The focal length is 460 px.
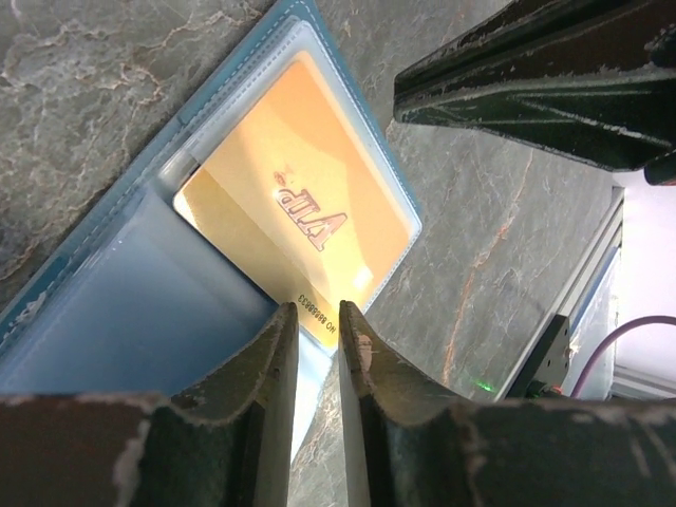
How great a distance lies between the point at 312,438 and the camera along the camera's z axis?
0.589 feet

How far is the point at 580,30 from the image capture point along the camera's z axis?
10.8 cm

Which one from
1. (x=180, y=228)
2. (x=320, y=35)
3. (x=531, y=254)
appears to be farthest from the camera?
(x=531, y=254)

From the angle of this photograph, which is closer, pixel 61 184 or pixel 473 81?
pixel 61 184

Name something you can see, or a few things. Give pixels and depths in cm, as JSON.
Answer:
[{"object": "orange credit card", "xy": [299, 201], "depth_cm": 14.2}, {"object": "teal card holder", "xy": [110, 305], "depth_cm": 10.6}]

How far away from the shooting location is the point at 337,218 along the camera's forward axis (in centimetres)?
15.5

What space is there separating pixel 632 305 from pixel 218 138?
0.628 meters

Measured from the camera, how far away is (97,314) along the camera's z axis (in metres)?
0.104

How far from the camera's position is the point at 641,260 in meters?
0.550

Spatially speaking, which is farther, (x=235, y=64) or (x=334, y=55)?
(x=334, y=55)

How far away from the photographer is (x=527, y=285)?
1.096 ft

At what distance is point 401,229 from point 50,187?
0.125 m

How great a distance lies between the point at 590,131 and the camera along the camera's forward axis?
0.487 ft

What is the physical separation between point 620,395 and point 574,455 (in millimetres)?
730

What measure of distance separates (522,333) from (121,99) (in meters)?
0.318

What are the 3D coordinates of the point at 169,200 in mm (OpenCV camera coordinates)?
(-43, -14, 115)

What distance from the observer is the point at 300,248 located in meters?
0.146

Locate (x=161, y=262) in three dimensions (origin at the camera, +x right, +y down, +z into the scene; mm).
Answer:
(-45, 2, 114)
